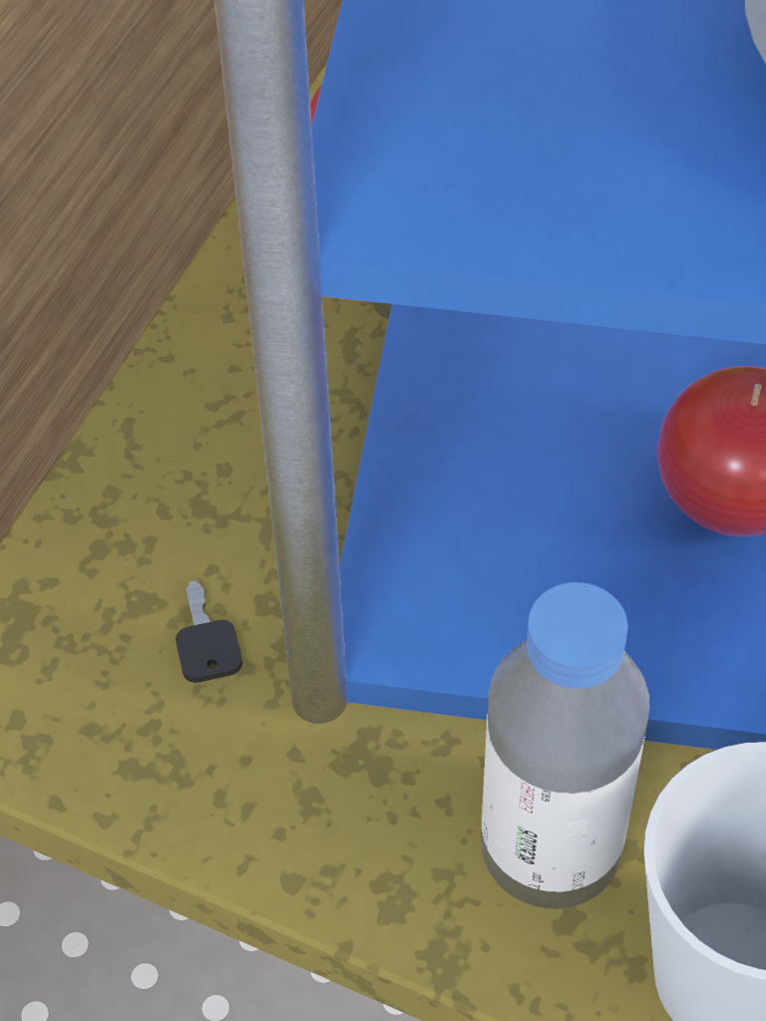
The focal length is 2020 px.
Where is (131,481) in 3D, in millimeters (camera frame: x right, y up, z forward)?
(-104, 12, 834)

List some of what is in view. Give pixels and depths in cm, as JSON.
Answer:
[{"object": "key", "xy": [206, 643], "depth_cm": 78.4}]

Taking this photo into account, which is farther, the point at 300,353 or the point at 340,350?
the point at 340,350

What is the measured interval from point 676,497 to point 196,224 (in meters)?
0.864

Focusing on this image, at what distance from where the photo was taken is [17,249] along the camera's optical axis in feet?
4.286

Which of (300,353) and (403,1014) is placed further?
(403,1014)

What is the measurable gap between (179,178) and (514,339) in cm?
70.8

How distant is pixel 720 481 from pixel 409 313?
6.83 inches

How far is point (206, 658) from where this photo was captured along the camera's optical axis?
0.781 meters

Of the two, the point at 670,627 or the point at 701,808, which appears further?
the point at 670,627

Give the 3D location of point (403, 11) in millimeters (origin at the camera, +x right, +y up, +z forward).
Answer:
(6, 153, 620)

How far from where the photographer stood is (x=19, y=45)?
121.8 cm

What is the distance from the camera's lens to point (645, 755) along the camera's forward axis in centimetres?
75.8

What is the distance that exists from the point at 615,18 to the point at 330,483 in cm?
16.9

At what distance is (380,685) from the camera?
0.758m

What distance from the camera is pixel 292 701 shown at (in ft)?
2.517

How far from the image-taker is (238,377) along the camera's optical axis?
33.99 inches

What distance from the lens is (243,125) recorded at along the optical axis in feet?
1.678
